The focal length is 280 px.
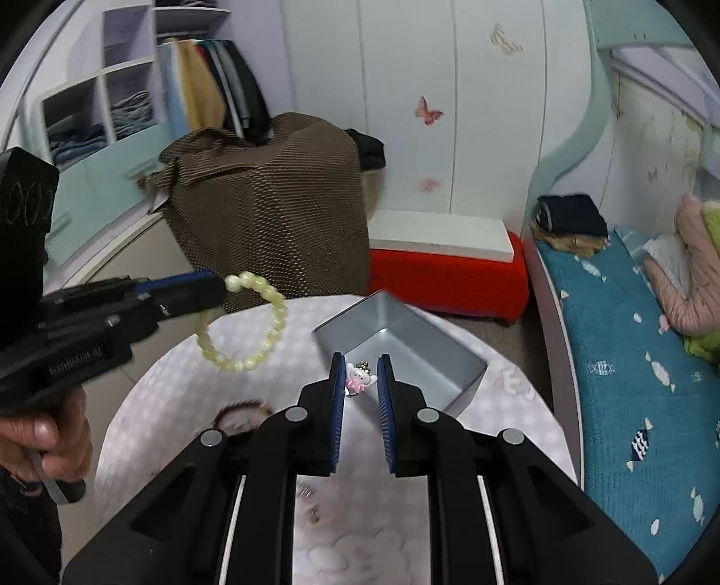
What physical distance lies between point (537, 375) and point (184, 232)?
146.4 centimetres

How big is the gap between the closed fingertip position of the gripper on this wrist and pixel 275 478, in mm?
80

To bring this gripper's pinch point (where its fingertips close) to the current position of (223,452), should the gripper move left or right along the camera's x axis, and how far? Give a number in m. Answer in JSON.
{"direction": "left", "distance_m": 0.038}

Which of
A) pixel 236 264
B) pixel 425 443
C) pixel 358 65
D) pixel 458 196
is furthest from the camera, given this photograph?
pixel 458 196

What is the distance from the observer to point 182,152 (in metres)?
0.714

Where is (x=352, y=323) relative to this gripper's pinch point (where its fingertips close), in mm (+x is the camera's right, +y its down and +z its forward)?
(-9, -3, 171)

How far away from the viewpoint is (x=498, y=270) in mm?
1008

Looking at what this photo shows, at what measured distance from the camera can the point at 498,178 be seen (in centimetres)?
108.4

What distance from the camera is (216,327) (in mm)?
379

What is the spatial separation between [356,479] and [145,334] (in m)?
0.214

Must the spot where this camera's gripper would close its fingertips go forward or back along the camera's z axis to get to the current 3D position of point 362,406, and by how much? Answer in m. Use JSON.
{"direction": "forward", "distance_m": 0.127}

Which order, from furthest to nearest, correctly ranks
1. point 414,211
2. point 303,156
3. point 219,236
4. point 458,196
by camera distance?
point 414,211
point 458,196
point 219,236
point 303,156

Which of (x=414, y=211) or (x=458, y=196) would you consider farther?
(x=414, y=211)

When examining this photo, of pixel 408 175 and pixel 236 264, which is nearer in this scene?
pixel 236 264

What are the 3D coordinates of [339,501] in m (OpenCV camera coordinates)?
(-0.018, 0.186, 0.196)

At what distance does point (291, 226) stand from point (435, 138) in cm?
83.0

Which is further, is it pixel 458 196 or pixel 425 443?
pixel 458 196

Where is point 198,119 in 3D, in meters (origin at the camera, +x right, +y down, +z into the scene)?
(-0.590, -0.638, 0.744)

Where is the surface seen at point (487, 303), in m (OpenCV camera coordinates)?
(0.559, 0.046, 1.128)

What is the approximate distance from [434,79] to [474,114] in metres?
0.223

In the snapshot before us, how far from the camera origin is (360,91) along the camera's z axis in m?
0.997

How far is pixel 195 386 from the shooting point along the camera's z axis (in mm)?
300

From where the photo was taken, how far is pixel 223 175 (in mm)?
612

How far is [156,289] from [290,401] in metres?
0.211

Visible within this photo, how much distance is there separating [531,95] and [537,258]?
714 millimetres

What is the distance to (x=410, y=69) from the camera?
0.877 meters

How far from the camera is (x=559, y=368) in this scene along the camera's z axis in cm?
64.1
